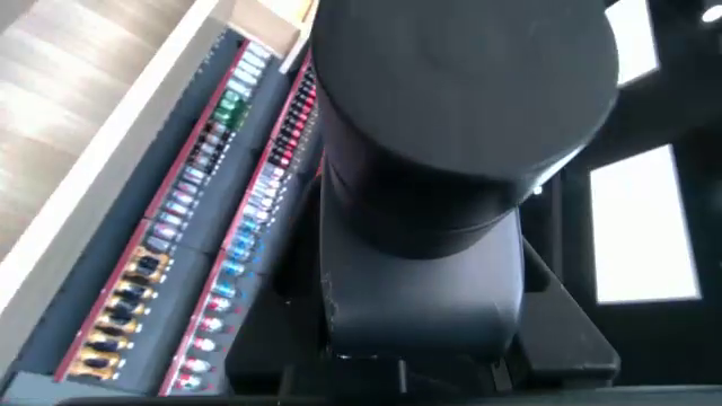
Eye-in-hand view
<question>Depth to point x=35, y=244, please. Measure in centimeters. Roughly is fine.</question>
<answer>It's 41 cm away.</answer>
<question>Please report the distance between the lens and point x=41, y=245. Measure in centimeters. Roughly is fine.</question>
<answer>Around 41 cm.</answer>
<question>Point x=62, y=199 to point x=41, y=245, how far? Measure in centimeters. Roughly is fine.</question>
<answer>Roughly 6 cm.</answer>
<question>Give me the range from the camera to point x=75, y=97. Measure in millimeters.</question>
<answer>Around 581 mm.</answer>
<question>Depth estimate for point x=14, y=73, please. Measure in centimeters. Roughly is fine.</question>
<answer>Around 54 cm.</answer>
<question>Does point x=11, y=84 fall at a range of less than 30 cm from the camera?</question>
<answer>No.</answer>
